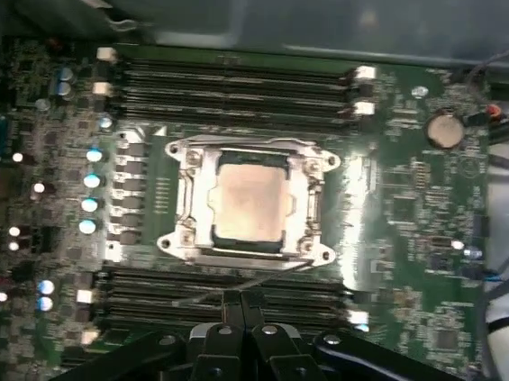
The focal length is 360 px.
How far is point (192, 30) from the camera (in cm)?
20.8
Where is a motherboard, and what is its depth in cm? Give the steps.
Position in the image: (183, 174)
Edges: (6, 209), (486, 205)
Size in pixels = sqrt((486 - 6)**2 + (209 - 205)**2) = 480 px
Real size ~ 29.1 cm
Distance from the camera = focal length * real size / size in pixels = 360 * 29.1 / 480 = 21.8 cm
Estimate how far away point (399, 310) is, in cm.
21.1
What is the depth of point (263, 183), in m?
0.21
